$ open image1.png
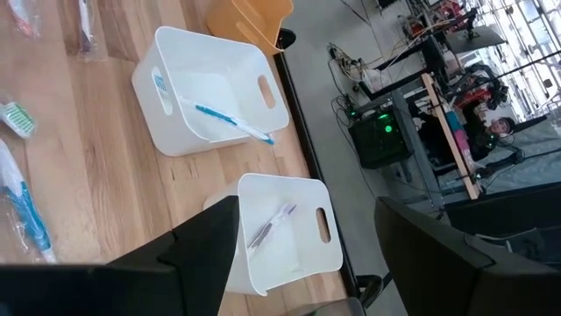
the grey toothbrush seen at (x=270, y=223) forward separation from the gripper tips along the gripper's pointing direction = 29.1 cm.
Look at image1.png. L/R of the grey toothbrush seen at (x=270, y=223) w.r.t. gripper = Left.
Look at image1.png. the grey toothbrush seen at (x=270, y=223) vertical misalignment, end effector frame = 19.7 cm down.
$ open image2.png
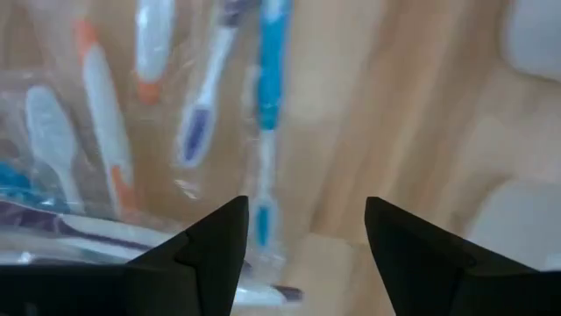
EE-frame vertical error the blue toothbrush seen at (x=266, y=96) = 3.5 cm up.
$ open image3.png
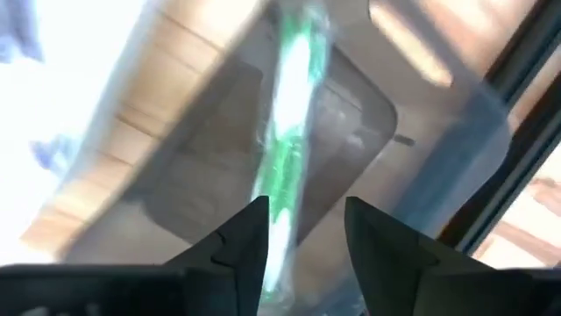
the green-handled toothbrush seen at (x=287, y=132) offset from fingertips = 0.6 cm to the left; 0.5 cm up; 9.1 cm forward.
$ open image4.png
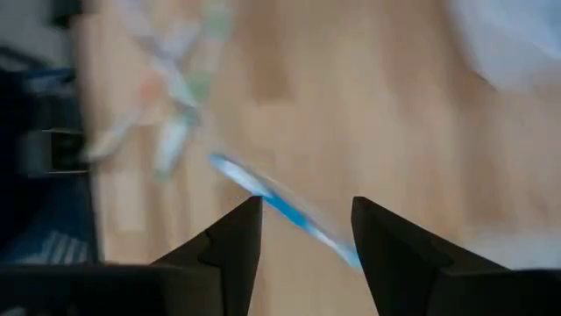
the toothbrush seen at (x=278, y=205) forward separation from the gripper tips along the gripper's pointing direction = 14.2 cm.
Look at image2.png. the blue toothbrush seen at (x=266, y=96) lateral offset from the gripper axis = 1.7 cm to the left.
